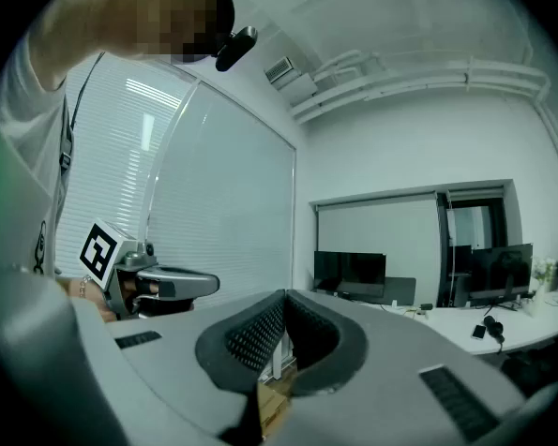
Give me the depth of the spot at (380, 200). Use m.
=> About 1.318 metres
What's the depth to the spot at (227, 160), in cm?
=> About 98.1 centimetres
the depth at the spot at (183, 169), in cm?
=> About 76.0 centimetres
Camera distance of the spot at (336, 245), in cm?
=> About 160.3 centimetres
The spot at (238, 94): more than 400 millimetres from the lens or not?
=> Yes
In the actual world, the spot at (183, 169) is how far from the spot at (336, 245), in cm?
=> About 163.9 centimetres
